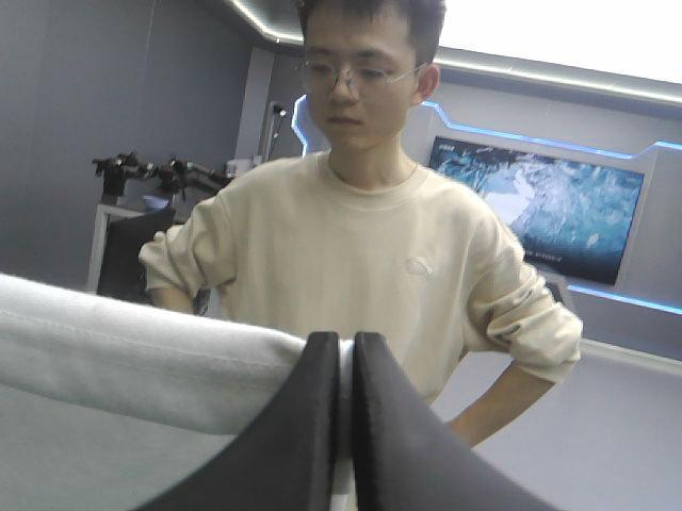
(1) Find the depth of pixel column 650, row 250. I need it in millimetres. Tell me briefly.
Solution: Its depth is about 4979 mm.
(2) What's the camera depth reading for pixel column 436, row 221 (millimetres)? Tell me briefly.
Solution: 810 mm, roughly.
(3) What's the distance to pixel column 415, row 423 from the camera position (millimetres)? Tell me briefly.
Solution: 81 mm from the camera.
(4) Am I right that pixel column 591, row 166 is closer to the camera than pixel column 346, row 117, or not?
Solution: nope
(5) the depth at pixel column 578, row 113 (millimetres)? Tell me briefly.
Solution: It's about 5202 mm away.
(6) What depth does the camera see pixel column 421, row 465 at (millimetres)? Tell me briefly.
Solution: Around 69 mm.
